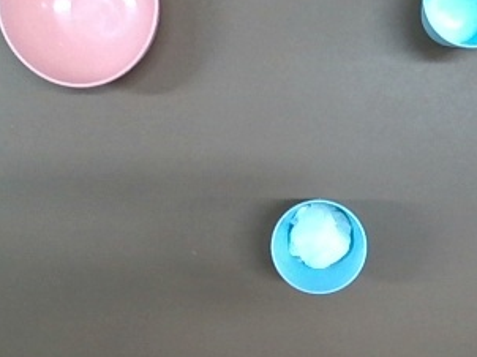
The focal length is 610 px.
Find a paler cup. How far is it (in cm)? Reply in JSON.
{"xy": [318, 247], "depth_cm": 55.4}
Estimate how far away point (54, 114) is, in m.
0.56
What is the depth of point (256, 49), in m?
0.54
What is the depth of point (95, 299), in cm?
58.7
